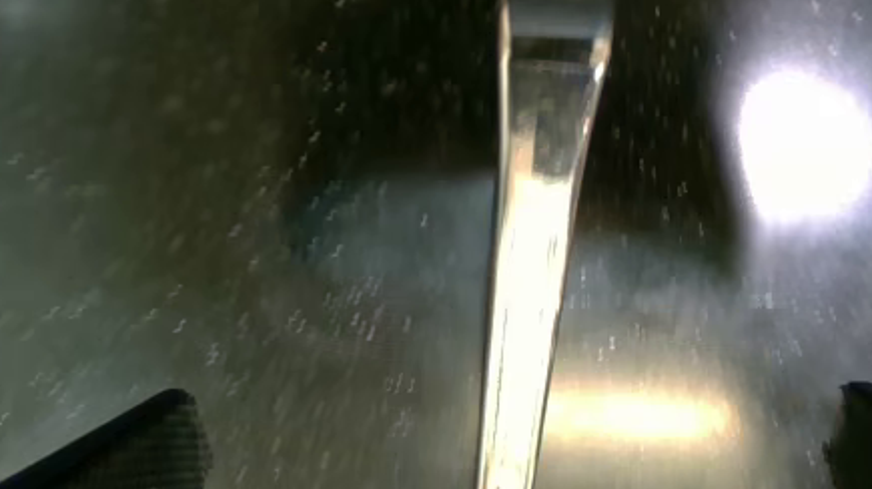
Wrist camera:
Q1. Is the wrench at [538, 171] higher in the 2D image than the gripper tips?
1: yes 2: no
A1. 1

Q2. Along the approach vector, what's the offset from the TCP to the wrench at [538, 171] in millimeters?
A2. 18 mm.

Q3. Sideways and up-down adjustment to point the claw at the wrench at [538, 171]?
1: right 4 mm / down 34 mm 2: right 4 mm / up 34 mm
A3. 2

